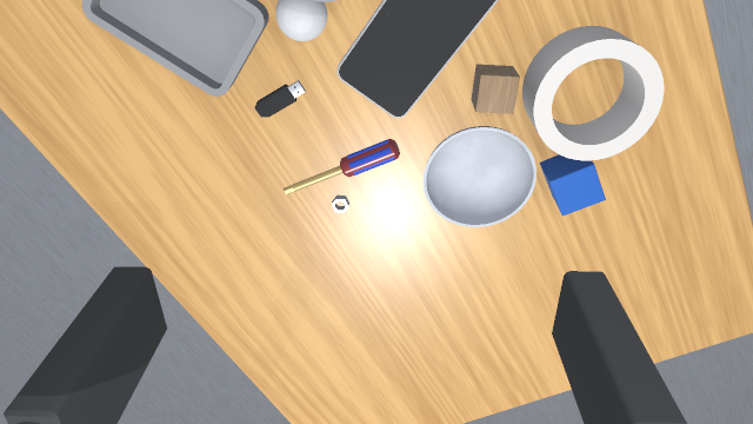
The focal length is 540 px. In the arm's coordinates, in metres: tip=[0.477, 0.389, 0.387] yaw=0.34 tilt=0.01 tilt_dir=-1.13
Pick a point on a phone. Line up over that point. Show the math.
Phone: at (408, 48)
Where the gripper would land: above the picture
Gap right in the picture ≈ 0.020 m
Gap up in the picture ≈ -0.056 m
Picture right, in the arm's axes = (cos(yaw), sin(yaw)) = (cos(0.34), sin(0.34)) = (0.943, 0.333)
Picture up, in the arm's axes = (-sin(yaw), cos(yaw)) = (-0.333, 0.943)
Move = gap right × picture right + gap up × picture up = 0.020 × (0.943, 0.333) + (-0.056) × (-0.333, 0.943) = (0.038, -0.046) m
Target = tip + move = (0.477, 0.389) + (0.038, -0.046) = (0.515, 0.343) m
Length of the move = √(0.038² + (-0.046)²) = 0.060 m
Lined up already (within 0.02 m)? 0.060 ≥ 0.02, so no
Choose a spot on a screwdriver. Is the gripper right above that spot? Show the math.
Screwdriver: at (354, 164)
Where the gripper would land: above the picture
Gap right in the picture ≈ -0.031 m
Gap up in the picture ≈ -0.161 m
Picture right, in the arm's axes = (cos(yaw), sin(yaw)) = (cos(0.34), sin(0.34)) = (0.943, 0.333)
Picture up, in the arm's axes = (-sin(yaw), cos(yaw)) = (-0.333, 0.943)
Move = gap right × picture right + gap up × picture up = -0.031 × (0.943, 0.333) + (-0.161) × (-0.333, 0.943) = (0.024, -0.162) m
Target = tip + move = (0.477, 0.389) + (0.024, -0.162) = (0.501, 0.227) m
Length of the move = √(0.024² + (-0.162)²) = 0.164 m
Lined up (within 0.02 m)? 0.164 ≥ 0.02, so no
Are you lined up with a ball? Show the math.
Ball: at (301, 18)
Where the gripper would land: above the picture
Gap right in the picture ≈ -0.067 m
Gap up in the picture ≈ -0.022 m
Picture right, in the arm's axes = (cos(yaw), sin(yaw)) = (cos(0.34), sin(0.34)) = (0.943, 0.333)
Picture up, in the arm's axes = (-sin(yaw), cos(yaw)) = (-0.333, 0.943)
Move = gap right × picture right + gap up × picture up = -0.067 × (0.943, 0.333) + (-0.022) × (-0.333, 0.943) = (-0.056, -0.043) m
Target = tip + move = (0.477, 0.389) + (-0.056, -0.043) = (0.421, 0.346) m
Length of the move = √((-0.056)² + (-0.043)²) = 0.071 m
Lined up (within 0.02 m)? 0.071 ≥ 0.02, so no
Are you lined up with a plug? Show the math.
Plug: at (279, 99)
Where the gripper would land: above the picture
Gap right in the picture ≈ -0.101 m
Gap up in the picture ≈ -0.101 m
Picture right, in the arm's axes = (cos(yaw), sin(yaw)) = (cos(0.34), sin(0.34)) = (0.943, 0.333)
Picture up, in the arm's axes = (-sin(yaw), cos(yaw)) = (-0.333, 0.943)
Move = gap right × picture right + gap up × picture up = -0.101 × (0.943, 0.333) + (-0.101) × (-0.333, 0.943) = (-0.062, -0.129) m
Target = tip + move = (0.477, 0.389) + (-0.062, -0.129) = (0.415, 0.260) m
Length of the move = √((-0.062)² + (-0.129)²) = 0.143 m
Lined up (within 0.02 m)? 0.143 ≥ 0.02, so no
